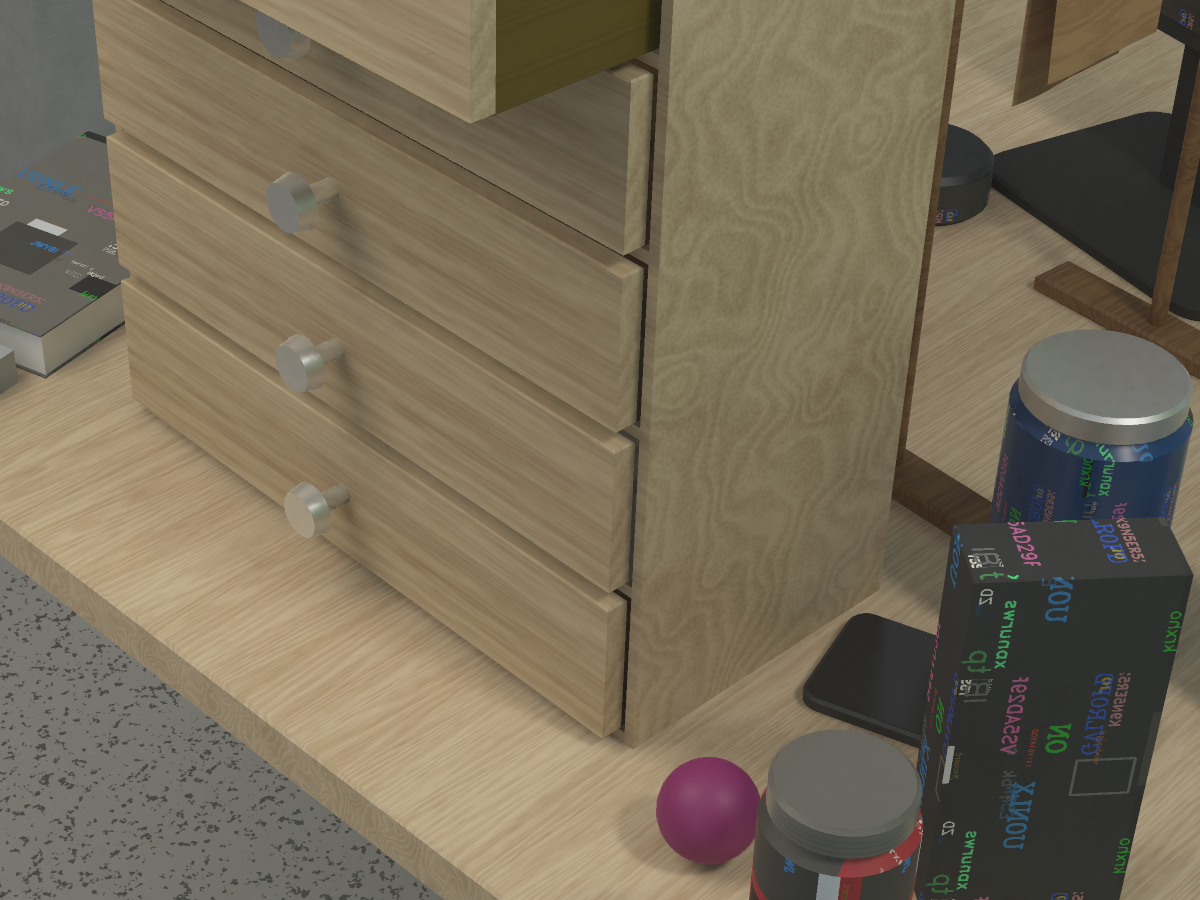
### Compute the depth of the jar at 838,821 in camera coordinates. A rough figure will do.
33 in

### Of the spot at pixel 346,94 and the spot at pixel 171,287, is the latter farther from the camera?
Yes

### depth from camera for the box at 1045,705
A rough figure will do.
37 in

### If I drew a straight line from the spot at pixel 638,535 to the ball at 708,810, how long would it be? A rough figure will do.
5 in

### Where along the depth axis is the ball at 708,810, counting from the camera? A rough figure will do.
39 in

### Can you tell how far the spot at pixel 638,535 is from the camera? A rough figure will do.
40 in

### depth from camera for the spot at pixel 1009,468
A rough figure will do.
43 in

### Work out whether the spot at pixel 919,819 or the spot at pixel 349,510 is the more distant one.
The spot at pixel 349,510

